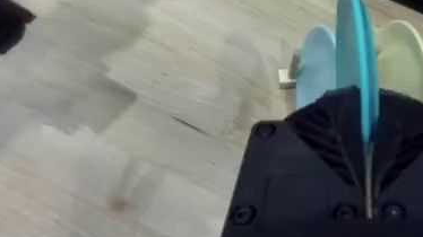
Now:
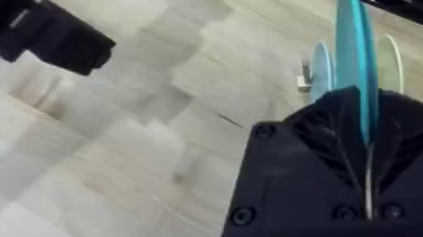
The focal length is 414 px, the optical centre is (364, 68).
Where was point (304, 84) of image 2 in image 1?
[288, 79]
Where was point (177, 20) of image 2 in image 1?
out of view
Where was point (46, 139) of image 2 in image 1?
out of view
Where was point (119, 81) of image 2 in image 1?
[28, 73]
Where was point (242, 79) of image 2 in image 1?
[205, 72]
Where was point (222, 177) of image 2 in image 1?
[182, 201]
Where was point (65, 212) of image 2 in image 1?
out of view
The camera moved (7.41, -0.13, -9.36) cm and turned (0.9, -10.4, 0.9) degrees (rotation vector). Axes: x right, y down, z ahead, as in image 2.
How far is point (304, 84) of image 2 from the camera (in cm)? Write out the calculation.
Same point in image 1: (288, 79)
Lens distortion: small
With the camera's turn undone = (288, 79) rotated by (-0.9, 10.4, -0.9) degrees = (364, 86)
Parallax in x = 364 − 304 = 60 px
Pixels from centre = 364 − 364 = 0 px
Depth = (focal length × move right − pixels from centre × move ahead) ÷ parallax = (414 × 7.41 − 0 × (-9.36)) ÷ 60 = (3067.74 − 0) ÷ 60 = 3067.74 ÷ 60 = 51.1 cm
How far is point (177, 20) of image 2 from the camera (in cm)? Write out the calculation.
Same point in image 1: out of view, so can't triangulate
Depth ≈ 55.9 cm
